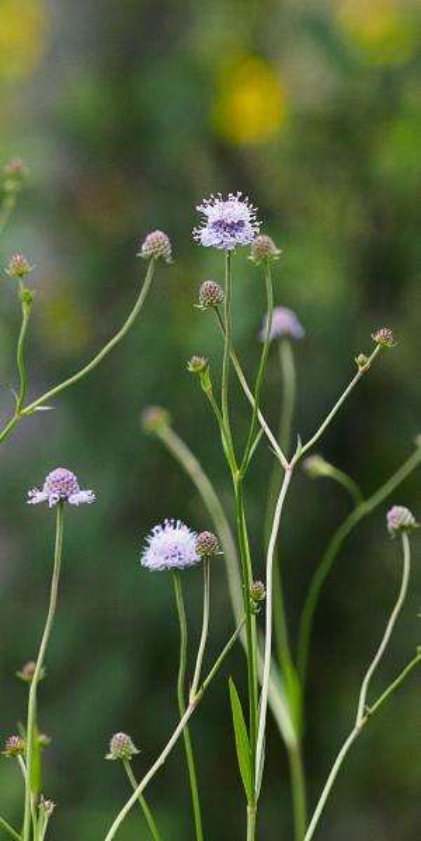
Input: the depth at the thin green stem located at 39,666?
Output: 58.5 cm
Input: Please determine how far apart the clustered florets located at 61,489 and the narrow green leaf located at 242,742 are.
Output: 11.2 cm
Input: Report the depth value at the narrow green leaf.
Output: 59.0 cm
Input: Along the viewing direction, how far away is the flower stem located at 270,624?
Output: 58.2 cm
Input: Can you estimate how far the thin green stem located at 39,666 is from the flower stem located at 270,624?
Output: 7.6 cm
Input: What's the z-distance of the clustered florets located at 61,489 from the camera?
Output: 63.3 cm
